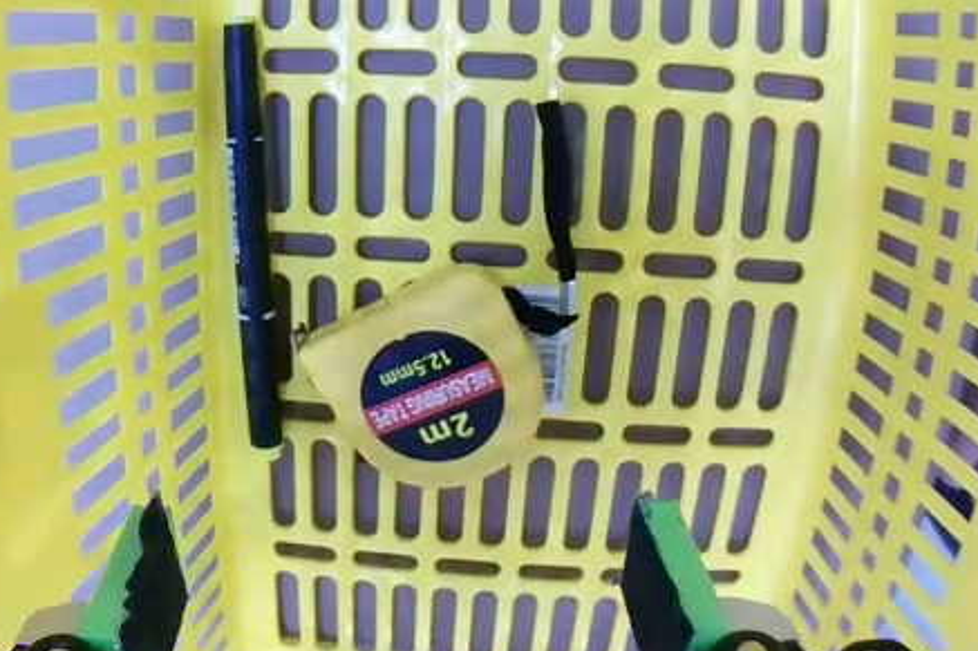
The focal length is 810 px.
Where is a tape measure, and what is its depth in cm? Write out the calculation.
Position in the image: (430, 376)
Endpoints: (387, 297), (482, 477)
Span in the image = sqrt((482 - 387)^2 + (477 - 297)^2) = 204 px
Real span ≈ 5.8 cm
Distance = focal length * real span / span in the image = 810 * 5.8 / 204 = 23.0 cm
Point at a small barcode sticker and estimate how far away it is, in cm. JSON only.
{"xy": [556, 347], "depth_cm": 23.4}
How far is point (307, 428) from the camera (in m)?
0.25
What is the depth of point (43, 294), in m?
0.16
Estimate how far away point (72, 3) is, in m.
0.16
